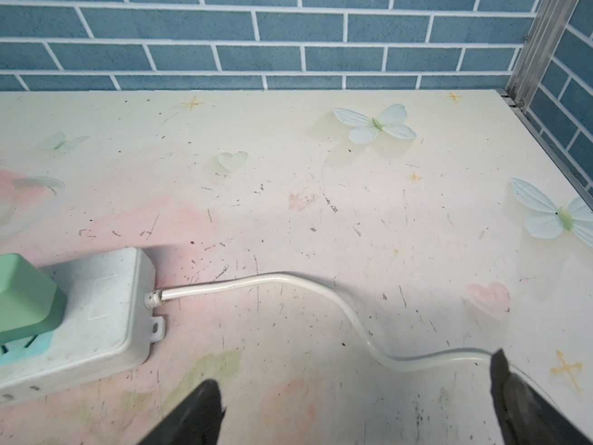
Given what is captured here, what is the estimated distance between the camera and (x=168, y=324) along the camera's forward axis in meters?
0.25

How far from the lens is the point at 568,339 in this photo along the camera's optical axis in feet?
0.67

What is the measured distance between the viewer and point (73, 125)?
43.4 cm

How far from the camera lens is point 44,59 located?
1.649 feet

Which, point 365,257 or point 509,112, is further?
point 509,112

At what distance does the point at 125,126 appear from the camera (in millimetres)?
428

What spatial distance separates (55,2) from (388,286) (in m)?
0.52

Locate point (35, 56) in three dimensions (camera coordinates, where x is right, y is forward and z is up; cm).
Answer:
(-35.2, 50.1, 21.6)

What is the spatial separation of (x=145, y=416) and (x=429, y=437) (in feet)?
0.59

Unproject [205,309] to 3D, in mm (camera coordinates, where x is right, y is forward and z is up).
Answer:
(-67, 257, -63)

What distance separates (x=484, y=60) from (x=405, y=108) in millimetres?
179

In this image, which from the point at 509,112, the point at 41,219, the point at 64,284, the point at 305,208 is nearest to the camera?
the point at 64,284

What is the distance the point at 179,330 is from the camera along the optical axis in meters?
0.25

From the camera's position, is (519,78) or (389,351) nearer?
(389,351)

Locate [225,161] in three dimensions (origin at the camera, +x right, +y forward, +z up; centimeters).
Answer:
(-7.6, 37.0, 6.5)

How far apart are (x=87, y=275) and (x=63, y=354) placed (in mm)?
52

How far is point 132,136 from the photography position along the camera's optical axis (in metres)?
0.41

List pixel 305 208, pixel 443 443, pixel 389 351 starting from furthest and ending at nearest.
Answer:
pixel 305 208, pixel 389 351, pixel 443 443

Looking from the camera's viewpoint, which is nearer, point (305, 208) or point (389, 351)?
point (389, 351)

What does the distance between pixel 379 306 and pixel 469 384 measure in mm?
80

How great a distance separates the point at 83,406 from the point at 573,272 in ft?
1.27

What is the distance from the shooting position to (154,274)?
26.9 centimetres

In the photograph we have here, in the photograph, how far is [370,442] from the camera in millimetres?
186
